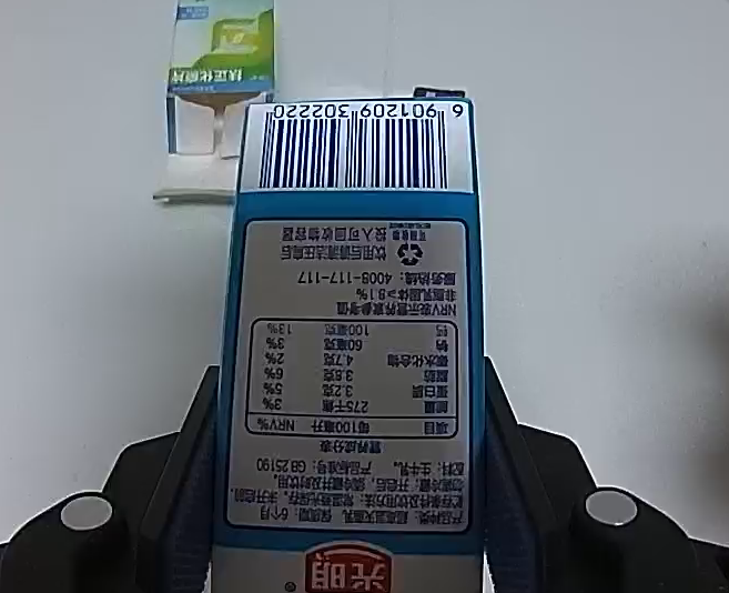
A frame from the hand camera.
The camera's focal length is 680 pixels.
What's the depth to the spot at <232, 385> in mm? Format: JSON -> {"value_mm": 105}
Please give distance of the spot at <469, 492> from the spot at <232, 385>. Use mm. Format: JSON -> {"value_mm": 40}
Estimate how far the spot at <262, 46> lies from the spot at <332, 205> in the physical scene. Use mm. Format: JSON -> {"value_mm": 214}
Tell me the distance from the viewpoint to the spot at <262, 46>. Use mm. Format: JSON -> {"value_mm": 296}
